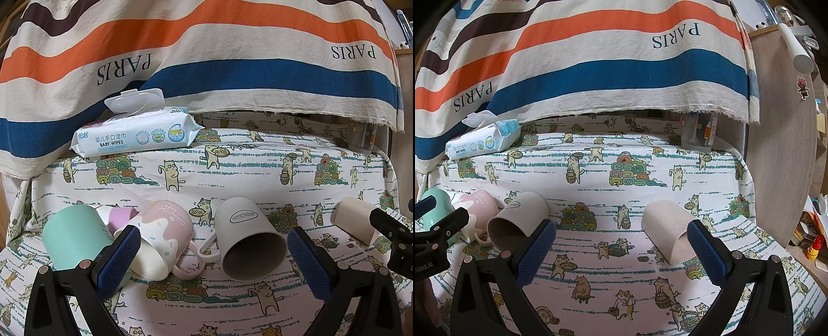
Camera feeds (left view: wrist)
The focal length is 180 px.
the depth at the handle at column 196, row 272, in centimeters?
19.5 cm
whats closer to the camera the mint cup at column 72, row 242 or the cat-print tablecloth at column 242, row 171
The mint cup
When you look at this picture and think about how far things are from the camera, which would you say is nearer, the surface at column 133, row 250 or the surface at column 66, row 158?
The surface at column 133, row 250
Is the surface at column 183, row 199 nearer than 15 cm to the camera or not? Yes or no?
No
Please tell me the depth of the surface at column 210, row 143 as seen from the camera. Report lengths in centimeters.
30.5 cm
